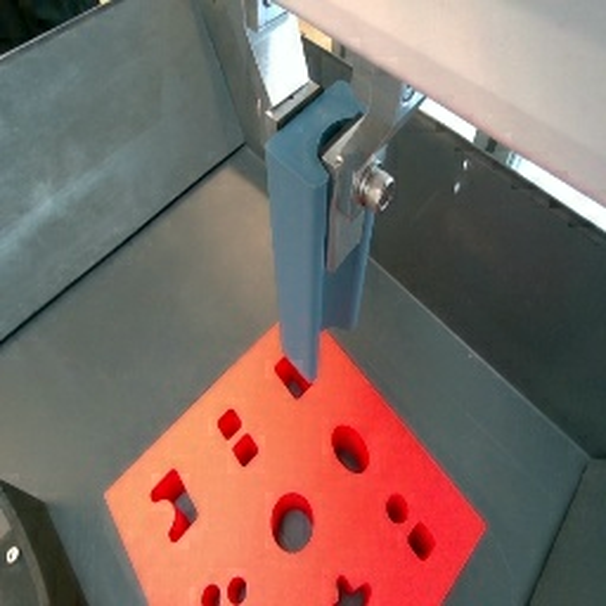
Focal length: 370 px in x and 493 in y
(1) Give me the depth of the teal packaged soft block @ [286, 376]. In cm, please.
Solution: can't see any teal packaged soft block
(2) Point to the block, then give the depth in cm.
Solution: [308, 237], 12.7 cm
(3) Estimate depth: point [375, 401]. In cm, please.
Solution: 34.7
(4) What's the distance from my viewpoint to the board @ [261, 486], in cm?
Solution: 31.8
